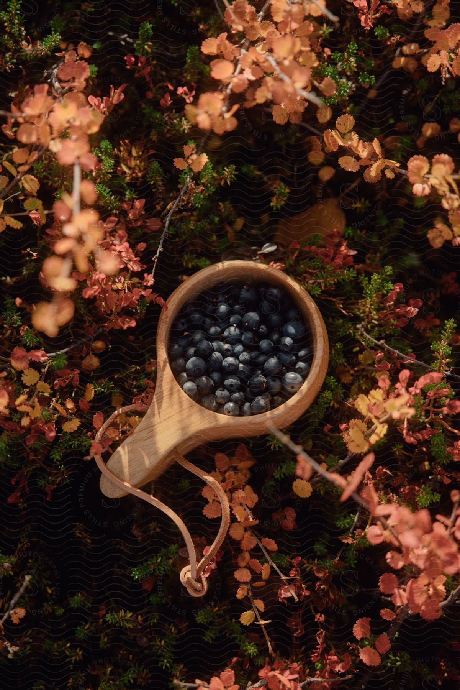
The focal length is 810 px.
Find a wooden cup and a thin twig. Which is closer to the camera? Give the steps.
Wooden cup: pixel (189, 414), depth ≈ 41.1 cm
Thin twig: pixel (169, 220), depth ≈ 45.9 cm
Compare the depths: 41.1 < 45.9
Answer: wooden cup
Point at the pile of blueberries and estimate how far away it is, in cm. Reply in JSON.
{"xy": [241, 349], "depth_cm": 42.0}
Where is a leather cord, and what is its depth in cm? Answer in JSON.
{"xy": [192, 568], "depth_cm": 40.2}
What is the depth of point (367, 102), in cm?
46.8
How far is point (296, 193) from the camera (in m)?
0.47
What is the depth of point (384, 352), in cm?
44.9
